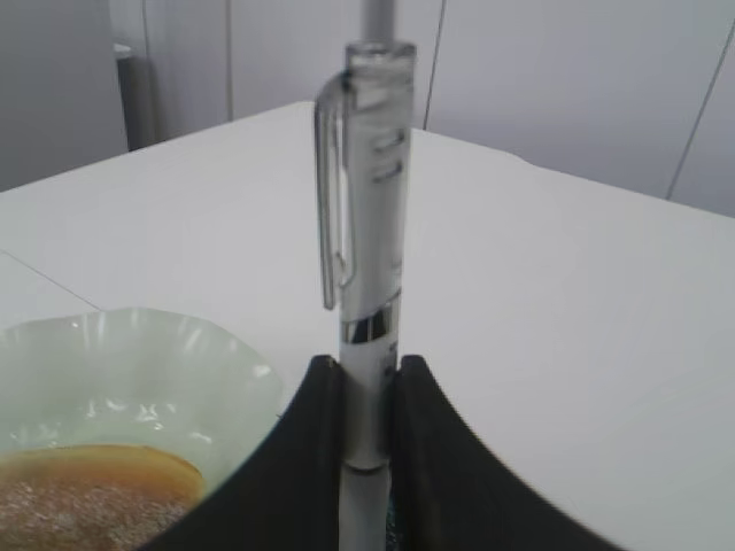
Which object, pixel (427, 488) or pixel (102, 20), has more distance to the camera? -> Farther: pixel (102, 20)
distance pixel (192, 20) and pixel (100, 80)
Give it in feet. -> approx 0.8ft
I need to know if pixel (100, 80) is closer than 3.3ft to the camera. -> no
Tell me which of pixel (208, 313) and pixel (192, 20) is more distant from the lens. -> Pixel (192, 20).
